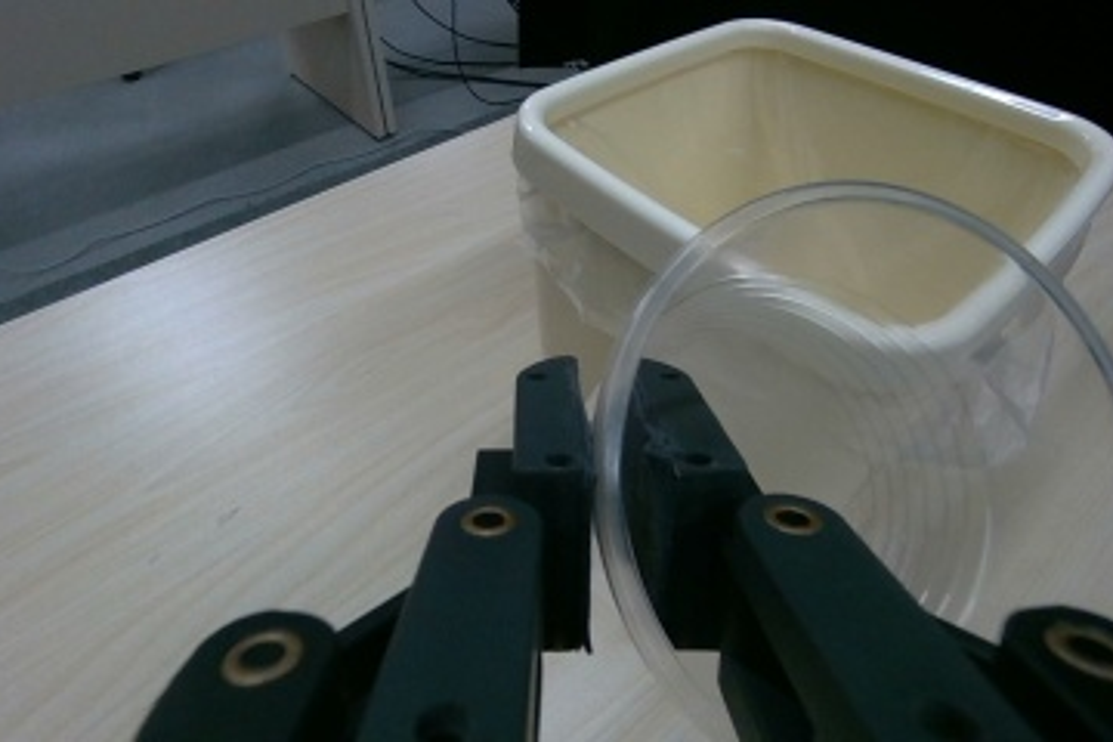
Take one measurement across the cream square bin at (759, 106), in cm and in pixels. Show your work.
Real size ≈ 18.7 cm
Edges: (530, 234), (1054, 110)
Size in pixels = √((1054 − 530)² + (234 − 110)²) = 538 px
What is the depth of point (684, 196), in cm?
31.7
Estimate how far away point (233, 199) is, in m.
1.65
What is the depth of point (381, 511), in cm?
29.4
